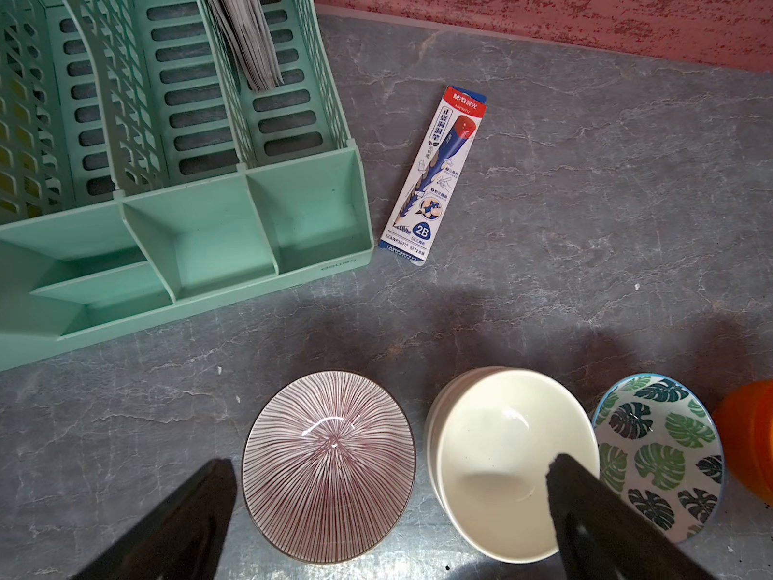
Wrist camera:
**Question:** What is the remaining forward travel for the fingers to reach the cream bowl at (516, 419)?
**Answer:** 12.8cm

**Question:** find the forward offset of the green organiser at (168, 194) from the fingertips along the gripper's pointing direction
**Answer:** 16.3cm

**Question:** How far must the end effector travel sideways and vertically to aim directly at the green organiser?
**Answer:** Left by 15.1cm, up by 4.1cm

**Question:** How far left or right should I steer the arm to line up with the cream bowl at (516, 419)?
**Answer:** Right by 10.3cm

